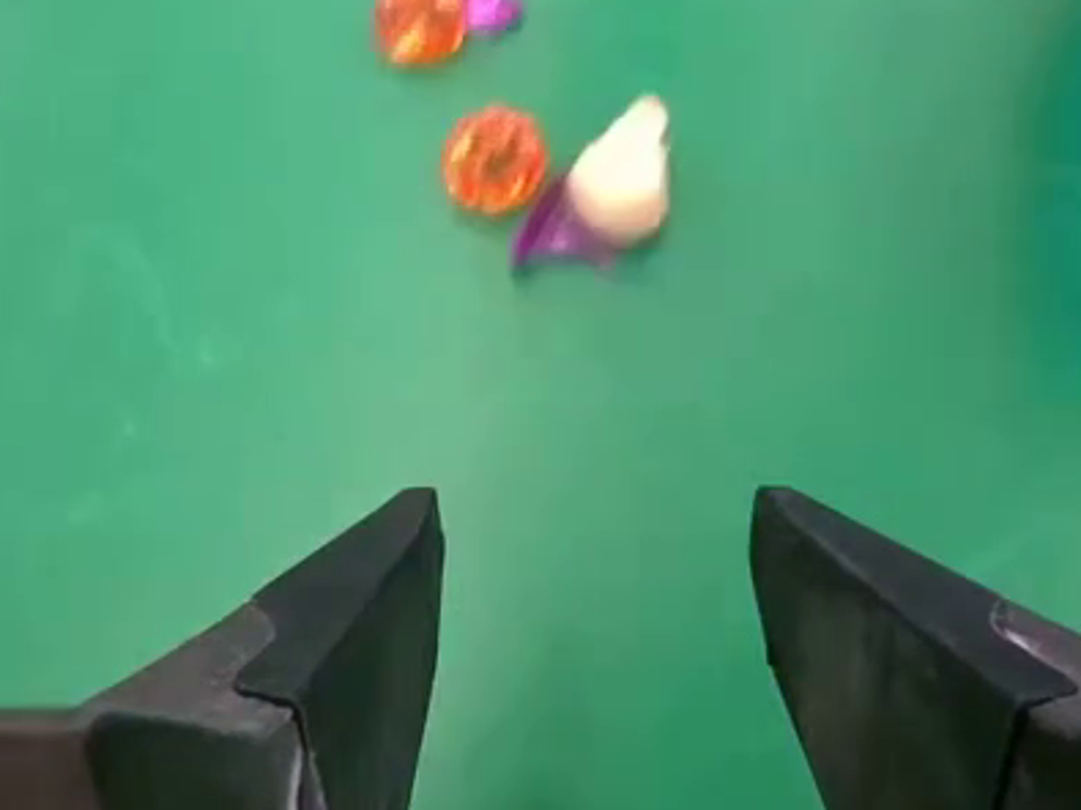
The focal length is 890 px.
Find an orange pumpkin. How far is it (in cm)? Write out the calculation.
Location: (496, 151)
Edges: (444, 161), (545, 161)
Size in the image = 545 - 444 = 101 px
Real size ≈ 2.3 cm
Depth = focal length · real size / size in the image = 890 · 2.3 / 101 = 20.3 cm
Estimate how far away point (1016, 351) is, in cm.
17.8
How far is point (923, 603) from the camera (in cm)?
7.3
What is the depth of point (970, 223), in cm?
19.3
